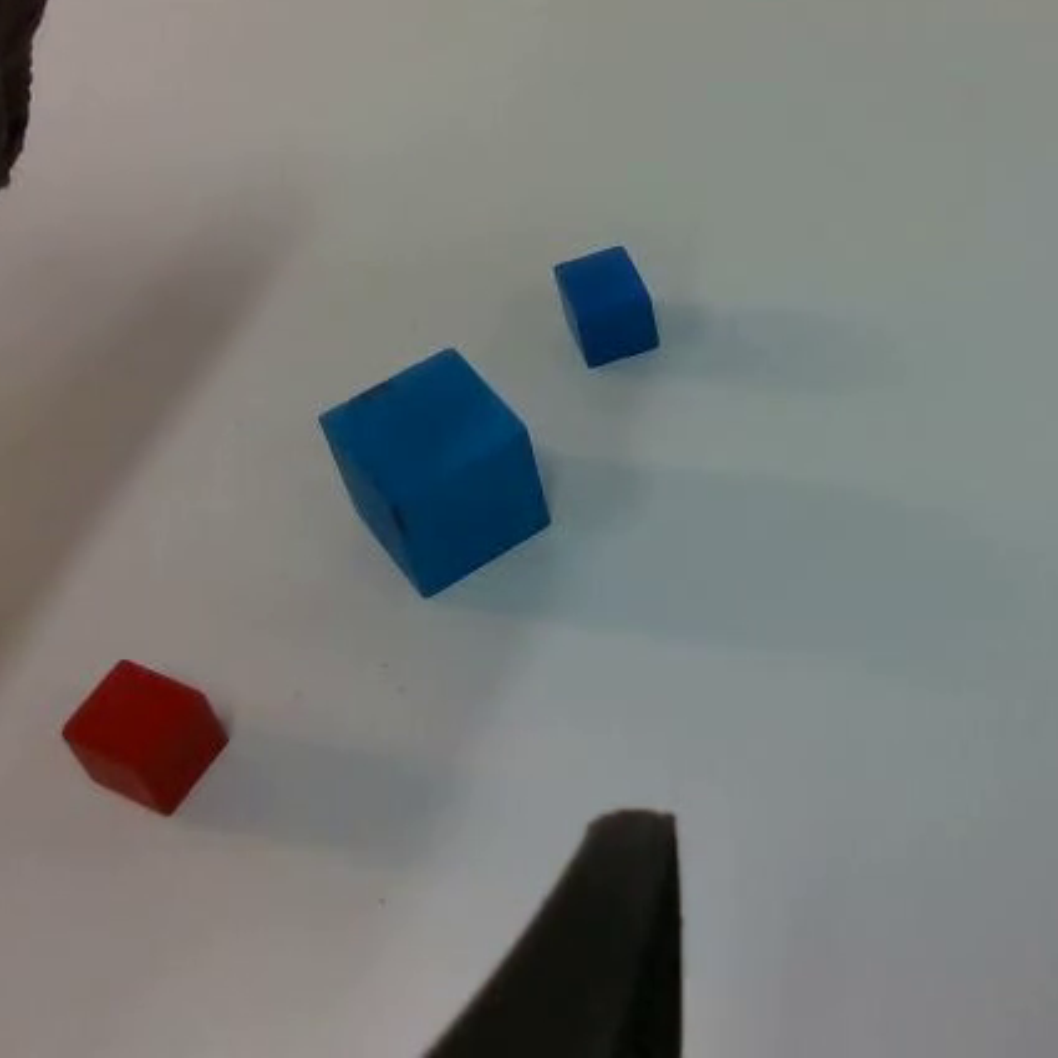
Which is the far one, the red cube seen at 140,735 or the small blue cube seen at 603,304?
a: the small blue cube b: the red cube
a
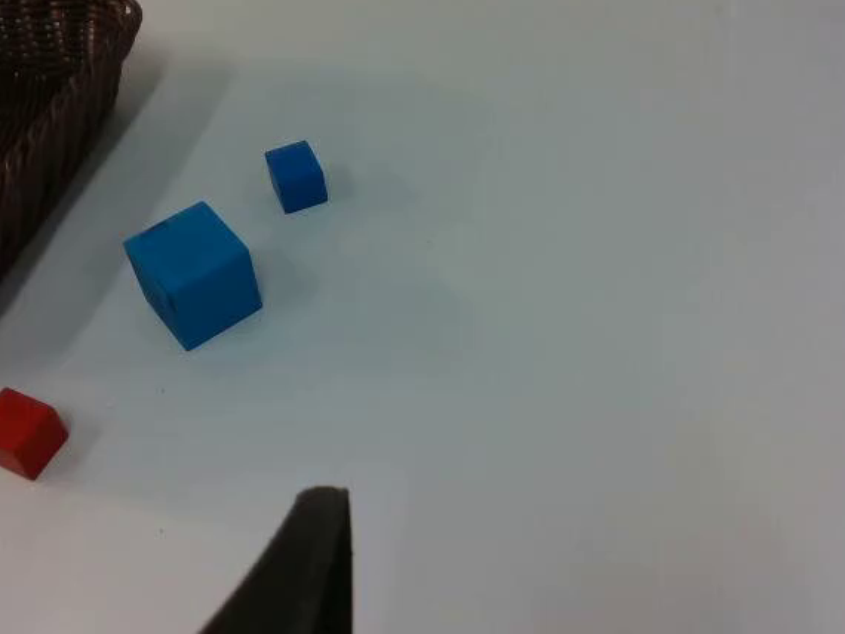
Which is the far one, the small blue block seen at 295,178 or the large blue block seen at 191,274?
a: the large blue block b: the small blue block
b
